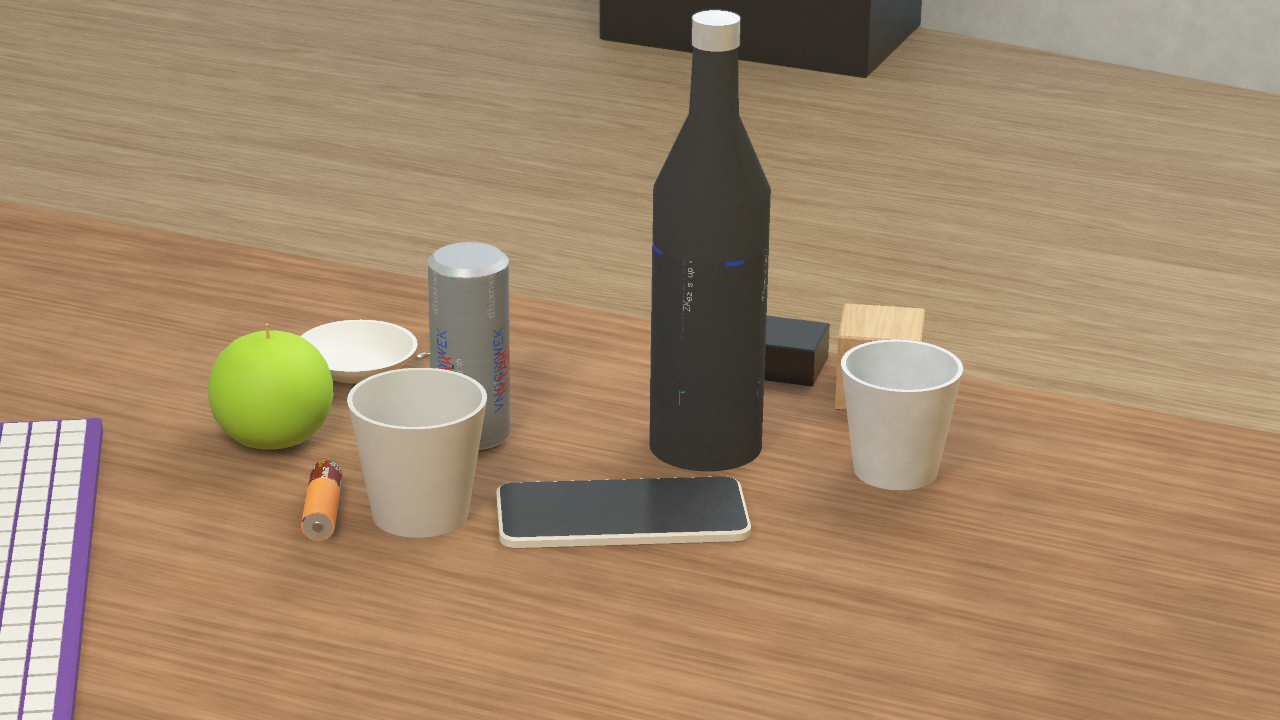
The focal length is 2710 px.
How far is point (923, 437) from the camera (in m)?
1.75
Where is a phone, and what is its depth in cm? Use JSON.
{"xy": [622, 512], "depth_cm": 172.2}
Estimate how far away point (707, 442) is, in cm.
178.2
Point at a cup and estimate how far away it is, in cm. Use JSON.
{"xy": [418, 460], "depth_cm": 167.2}
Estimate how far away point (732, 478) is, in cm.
176.5
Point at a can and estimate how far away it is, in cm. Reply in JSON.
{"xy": [473, 326], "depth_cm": 176.7}
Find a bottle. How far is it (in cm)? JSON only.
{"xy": [710, 271], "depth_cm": 173.0}
